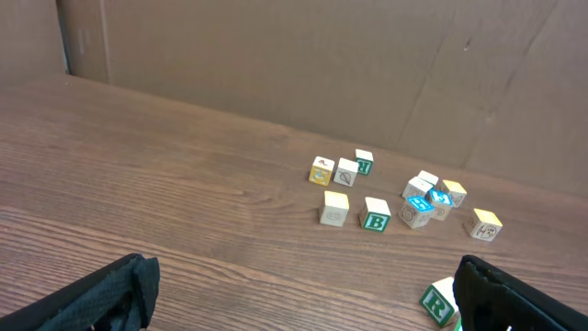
Q: What's the minimum gripper opening that fits around the blue-edged cube at (x=415, y=212)?
A: 0.039 m
